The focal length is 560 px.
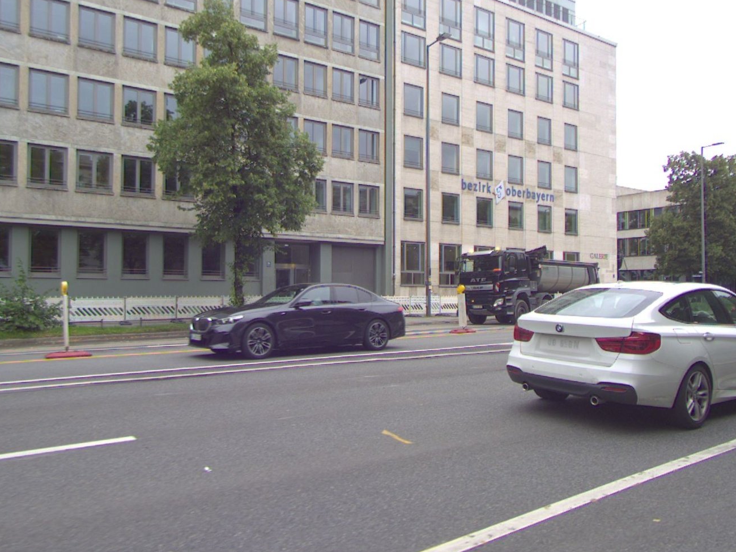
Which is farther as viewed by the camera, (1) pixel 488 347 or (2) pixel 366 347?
(2) pixel 366 347

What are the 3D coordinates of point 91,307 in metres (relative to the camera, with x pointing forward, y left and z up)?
(21.63, 11.17, -1.23)

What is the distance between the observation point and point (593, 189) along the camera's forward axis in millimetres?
44372

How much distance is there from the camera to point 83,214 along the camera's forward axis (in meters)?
22.9

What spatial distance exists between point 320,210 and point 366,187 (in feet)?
11.3

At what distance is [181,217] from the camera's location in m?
25.4

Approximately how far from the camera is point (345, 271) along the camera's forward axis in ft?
103

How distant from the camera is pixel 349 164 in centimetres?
3096

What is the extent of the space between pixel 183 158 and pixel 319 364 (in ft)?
40.8

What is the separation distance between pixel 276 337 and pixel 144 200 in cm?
1632

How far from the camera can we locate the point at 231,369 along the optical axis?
851 cm

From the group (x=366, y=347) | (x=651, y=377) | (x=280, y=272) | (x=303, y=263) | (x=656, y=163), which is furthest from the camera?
(x=656, y=163)

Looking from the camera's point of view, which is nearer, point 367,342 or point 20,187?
point 367,342

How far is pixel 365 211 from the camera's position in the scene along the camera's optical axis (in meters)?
31.6

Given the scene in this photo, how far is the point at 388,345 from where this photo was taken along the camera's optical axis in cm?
1290

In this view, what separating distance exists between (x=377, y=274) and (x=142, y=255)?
13.3 meters

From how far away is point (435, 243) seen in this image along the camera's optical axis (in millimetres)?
34866

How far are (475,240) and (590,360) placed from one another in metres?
32.1

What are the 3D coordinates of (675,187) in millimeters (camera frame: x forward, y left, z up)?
(64084, -33281, 9276)

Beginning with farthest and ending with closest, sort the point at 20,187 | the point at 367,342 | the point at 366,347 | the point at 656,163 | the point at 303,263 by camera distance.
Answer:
the point at 656,163 → the point at 303,263 → the point at 20,187 → the point at 367,342 → the point at 366,347

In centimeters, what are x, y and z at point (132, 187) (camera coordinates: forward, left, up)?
(2417, 1059, 380)

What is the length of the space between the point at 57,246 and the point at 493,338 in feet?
72.7
